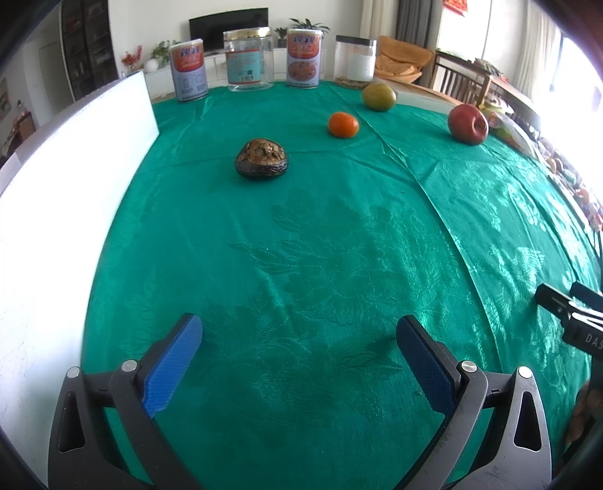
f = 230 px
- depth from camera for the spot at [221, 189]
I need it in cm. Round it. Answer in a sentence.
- From where the picture was taken, the spot at [221, 189] is about 18 centimetres away.
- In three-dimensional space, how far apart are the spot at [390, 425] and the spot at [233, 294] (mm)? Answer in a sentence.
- Taking depth into account, the spot at [390, 425] and the spot at [233, 294] are 109 millimetres apart.
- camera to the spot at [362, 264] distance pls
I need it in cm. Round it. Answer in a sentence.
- Measured from the camera, the spot at [362, 264] is 14 centimetres away.
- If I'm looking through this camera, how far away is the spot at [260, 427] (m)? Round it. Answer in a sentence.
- The spot at [260, 427] sits 0.08 metres from the camera.
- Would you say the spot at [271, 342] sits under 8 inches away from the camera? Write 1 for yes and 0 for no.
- 1
